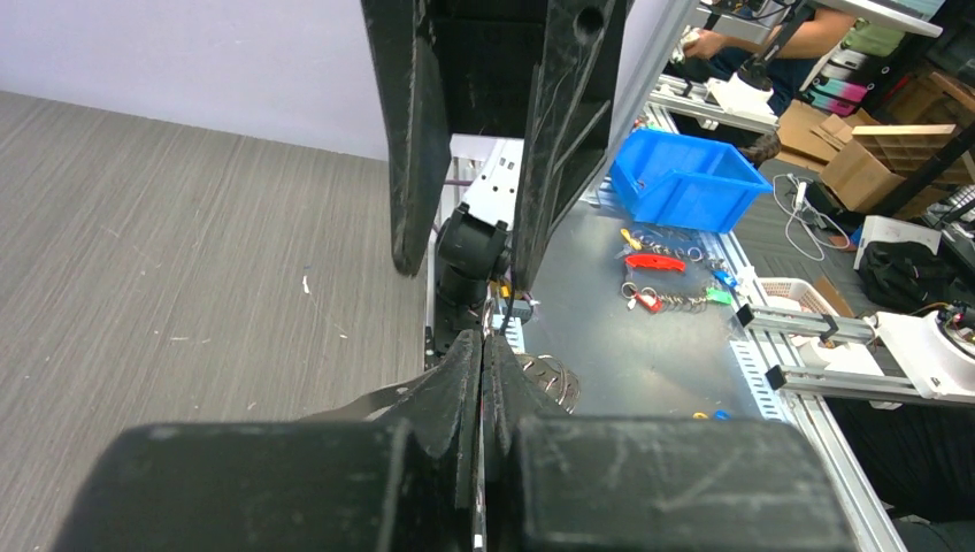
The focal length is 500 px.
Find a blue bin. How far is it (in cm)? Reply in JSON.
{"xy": [689, 184], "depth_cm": 83.5}
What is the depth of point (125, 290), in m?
0.552
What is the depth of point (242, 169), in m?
0.728
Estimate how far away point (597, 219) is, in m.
0.877
